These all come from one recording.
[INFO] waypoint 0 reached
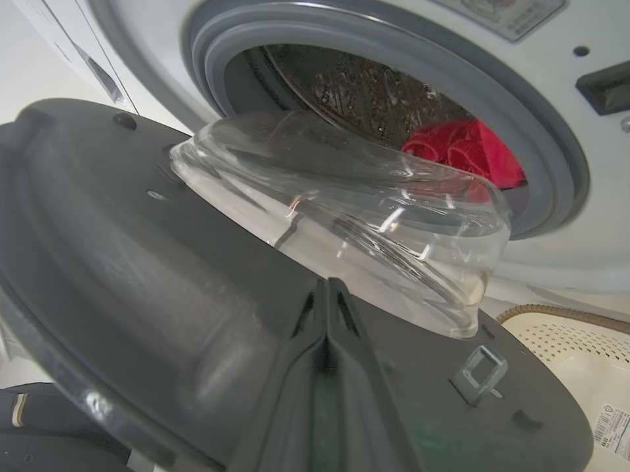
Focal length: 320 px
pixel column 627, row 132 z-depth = 13.0 cm
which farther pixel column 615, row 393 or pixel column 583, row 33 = Pixel column 615, row 393
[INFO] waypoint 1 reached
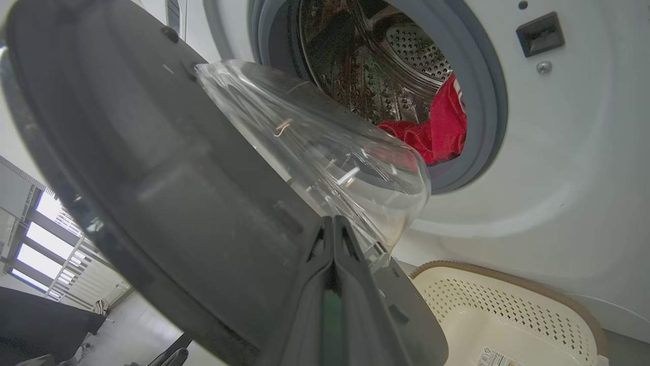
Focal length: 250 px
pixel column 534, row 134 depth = 19.6 cm
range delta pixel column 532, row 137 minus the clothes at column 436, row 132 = -15.8 cm
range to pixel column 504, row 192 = 26.7 cm
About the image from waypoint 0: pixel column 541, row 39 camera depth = 11.0 cm
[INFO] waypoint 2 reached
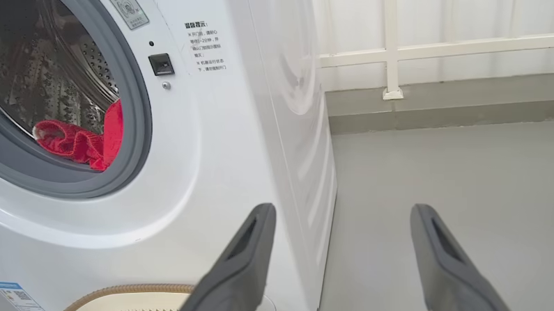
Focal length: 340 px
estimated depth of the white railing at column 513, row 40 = 100.5 cm
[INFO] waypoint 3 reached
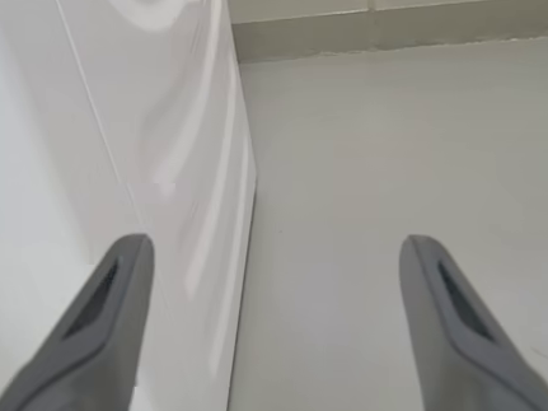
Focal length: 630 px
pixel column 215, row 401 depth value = 51.9 cm
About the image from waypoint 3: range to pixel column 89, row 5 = 28.8 cm
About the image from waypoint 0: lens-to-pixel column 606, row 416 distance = 42.4 cm
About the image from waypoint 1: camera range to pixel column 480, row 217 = 32.8 cm
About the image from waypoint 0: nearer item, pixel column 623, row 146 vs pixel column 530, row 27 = Pixel column 530, row 27
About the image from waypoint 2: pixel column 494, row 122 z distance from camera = 102.0 cm
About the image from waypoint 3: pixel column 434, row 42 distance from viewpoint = 99.7 cm
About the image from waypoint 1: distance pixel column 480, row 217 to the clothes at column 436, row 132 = 13.0 cm
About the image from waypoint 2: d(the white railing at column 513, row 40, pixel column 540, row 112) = 25.1 cm
